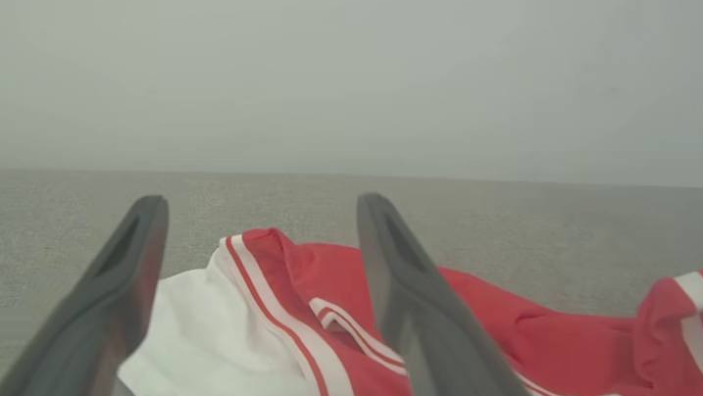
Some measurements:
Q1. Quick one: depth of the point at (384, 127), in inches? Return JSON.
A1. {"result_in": 25.7}

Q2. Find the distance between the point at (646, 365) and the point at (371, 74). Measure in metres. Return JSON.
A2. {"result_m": 0.462}

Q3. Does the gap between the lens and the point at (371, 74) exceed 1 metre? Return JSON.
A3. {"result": false}

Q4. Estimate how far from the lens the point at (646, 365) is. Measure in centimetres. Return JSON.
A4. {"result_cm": 22.2}

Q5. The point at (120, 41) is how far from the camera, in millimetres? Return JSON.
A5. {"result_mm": 519}

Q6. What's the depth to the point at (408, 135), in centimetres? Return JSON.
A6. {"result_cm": 66.6}

